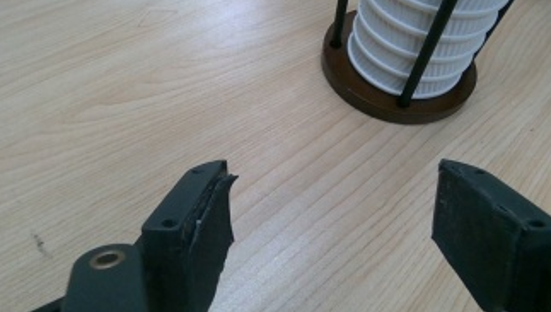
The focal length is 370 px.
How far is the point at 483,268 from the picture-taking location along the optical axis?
0.08m

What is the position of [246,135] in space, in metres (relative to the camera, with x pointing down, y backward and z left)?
(-0.012, -0.222, 0.017)

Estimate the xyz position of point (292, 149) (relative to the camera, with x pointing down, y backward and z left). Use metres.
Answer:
(-0.004, -0.218, -0.010)

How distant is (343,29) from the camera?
261 millimetres

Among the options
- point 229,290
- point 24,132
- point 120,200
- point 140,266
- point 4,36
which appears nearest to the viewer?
point 140,266

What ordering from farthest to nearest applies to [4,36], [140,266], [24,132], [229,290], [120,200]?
[4,36] → [24,132] → [120,200] → [229,290] → [140,266]

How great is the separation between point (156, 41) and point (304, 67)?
4.12 inches

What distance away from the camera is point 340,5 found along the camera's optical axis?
229 mm

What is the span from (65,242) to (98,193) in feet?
0.09

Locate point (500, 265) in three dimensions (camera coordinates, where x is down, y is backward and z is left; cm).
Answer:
(2.2, -7.1, -4.5)

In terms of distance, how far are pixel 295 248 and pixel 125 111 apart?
0.13m

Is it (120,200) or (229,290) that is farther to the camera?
(120,200)

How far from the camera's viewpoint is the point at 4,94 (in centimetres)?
23.0

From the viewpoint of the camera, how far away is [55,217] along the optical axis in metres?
0.19

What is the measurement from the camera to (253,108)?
234 millimetres

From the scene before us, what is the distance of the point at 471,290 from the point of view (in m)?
0.08

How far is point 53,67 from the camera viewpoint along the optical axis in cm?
24.4

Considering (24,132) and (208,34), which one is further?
(208,34)

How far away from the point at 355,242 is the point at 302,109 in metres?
0.09

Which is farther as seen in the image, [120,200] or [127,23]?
[127,23]

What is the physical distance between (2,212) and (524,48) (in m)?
0.36

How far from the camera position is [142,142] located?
8.49 inches

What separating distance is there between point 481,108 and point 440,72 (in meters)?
0.06
